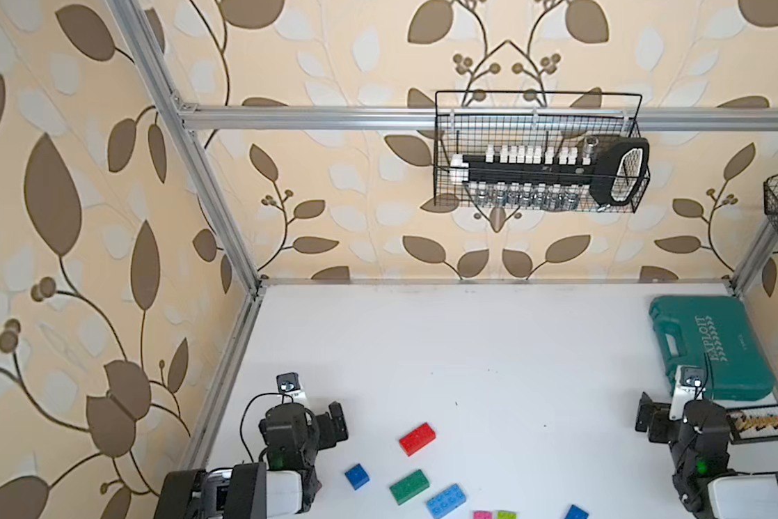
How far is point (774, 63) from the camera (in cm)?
87.6
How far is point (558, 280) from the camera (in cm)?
125.4
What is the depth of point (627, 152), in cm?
82.3
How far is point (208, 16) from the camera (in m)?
0.823
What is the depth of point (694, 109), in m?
0.930
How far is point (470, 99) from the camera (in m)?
0.922
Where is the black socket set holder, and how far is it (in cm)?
(609, 171), 84.9 cm
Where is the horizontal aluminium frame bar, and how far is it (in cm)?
(180, 120), 93.4 cm
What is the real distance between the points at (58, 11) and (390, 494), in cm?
85.3
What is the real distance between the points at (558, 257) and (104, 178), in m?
0.881
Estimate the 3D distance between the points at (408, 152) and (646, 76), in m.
0.447
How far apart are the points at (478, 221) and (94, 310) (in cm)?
72.0
